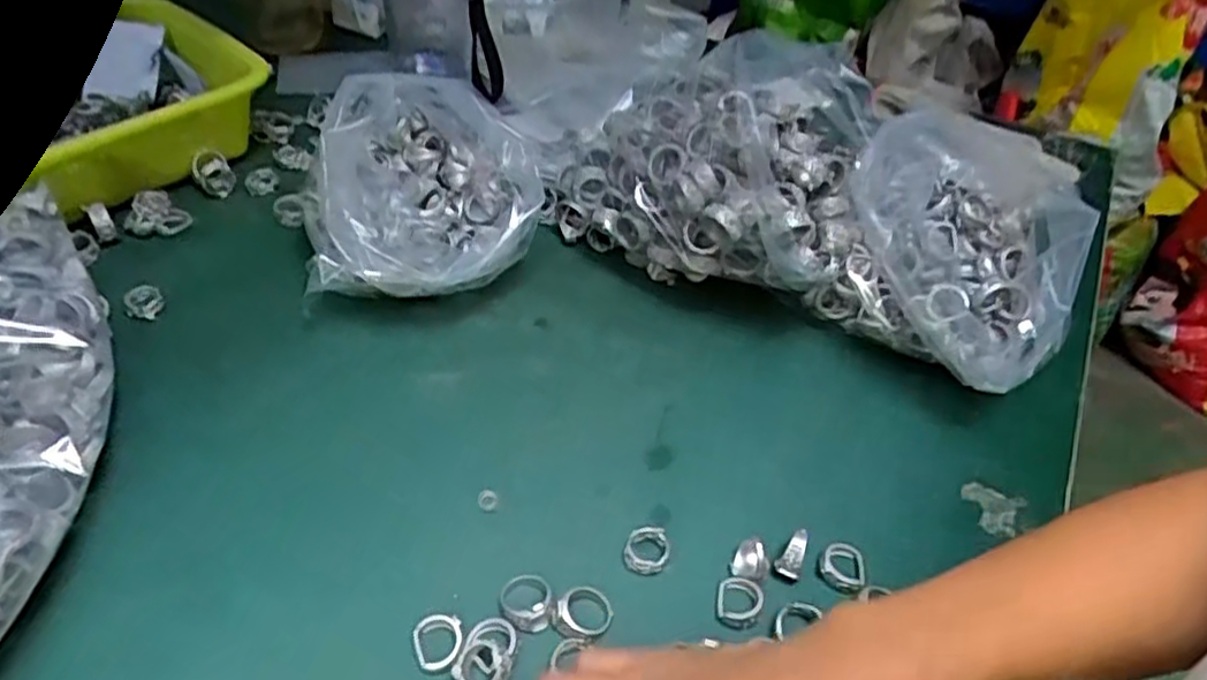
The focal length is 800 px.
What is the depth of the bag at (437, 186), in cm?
52.1
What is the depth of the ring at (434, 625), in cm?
36.2
